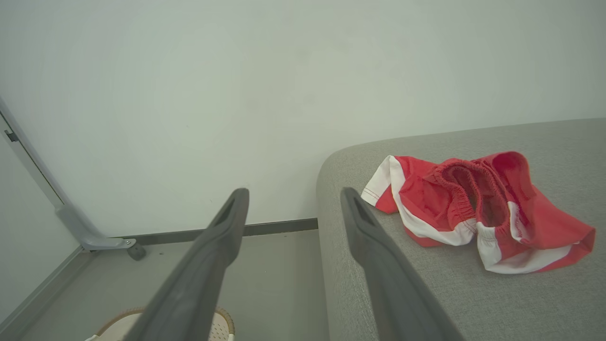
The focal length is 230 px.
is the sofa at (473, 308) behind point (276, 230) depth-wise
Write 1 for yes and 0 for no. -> 0
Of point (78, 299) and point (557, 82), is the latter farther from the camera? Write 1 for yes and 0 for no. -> 0
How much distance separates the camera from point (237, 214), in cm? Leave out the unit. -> 9.4
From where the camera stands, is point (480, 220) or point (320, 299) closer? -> point (480, 220)
